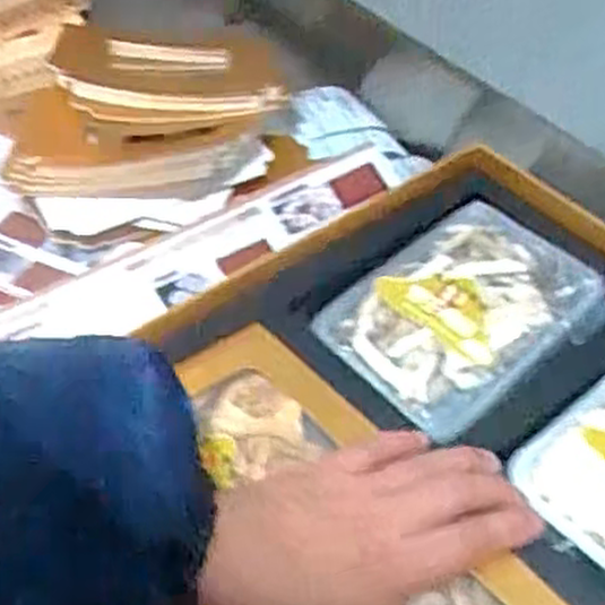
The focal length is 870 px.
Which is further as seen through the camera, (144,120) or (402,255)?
(144,120)

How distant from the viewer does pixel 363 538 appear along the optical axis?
38.4 cm

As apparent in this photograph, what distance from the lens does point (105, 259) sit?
727 mm

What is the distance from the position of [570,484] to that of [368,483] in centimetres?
12.2

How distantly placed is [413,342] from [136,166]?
341 mm

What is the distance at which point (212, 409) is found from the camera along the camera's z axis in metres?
0.47

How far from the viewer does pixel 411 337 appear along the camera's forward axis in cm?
52.3

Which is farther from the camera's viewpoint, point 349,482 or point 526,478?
point 526,478

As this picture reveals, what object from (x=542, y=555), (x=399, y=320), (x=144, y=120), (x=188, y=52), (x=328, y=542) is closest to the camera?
(x=328, y=542)

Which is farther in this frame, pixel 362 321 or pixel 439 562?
pixel 362 321

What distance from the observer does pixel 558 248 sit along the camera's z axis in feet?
1.87

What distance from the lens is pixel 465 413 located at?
497 mm

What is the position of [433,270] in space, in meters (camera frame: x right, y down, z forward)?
(0.083, -0.020, 0.554)

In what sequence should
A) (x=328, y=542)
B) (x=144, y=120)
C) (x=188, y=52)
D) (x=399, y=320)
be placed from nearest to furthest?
(x=328, y=542), (x=399, y=320), (x=144, y=120), (x=188, y=52)

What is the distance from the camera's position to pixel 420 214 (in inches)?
23.09

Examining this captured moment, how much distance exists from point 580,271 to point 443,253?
8.8cm

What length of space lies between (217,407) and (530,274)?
0.22m

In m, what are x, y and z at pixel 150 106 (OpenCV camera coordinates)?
(-0.135, -0.174, 0.779)

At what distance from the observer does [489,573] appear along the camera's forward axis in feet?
1.32

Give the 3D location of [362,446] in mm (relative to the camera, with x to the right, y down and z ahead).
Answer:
(30, 72, 436)

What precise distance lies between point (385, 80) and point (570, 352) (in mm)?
596

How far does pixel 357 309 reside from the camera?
0.54 m

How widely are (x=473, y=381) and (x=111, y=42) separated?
1.823 ft
